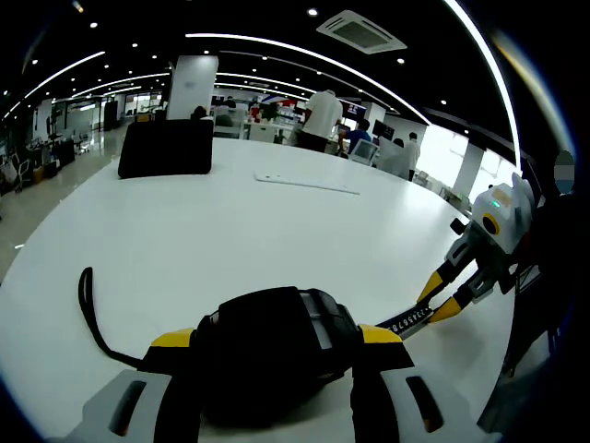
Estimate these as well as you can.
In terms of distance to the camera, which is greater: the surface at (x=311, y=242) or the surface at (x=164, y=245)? The surface at (x=311, y=242)
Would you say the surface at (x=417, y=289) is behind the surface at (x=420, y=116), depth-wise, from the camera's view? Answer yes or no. No
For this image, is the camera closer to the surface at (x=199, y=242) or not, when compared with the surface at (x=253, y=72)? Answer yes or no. Yes
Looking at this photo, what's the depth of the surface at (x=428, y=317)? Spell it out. Eighteen centimetres
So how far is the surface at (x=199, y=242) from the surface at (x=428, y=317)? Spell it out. Twenty-nine centimetres
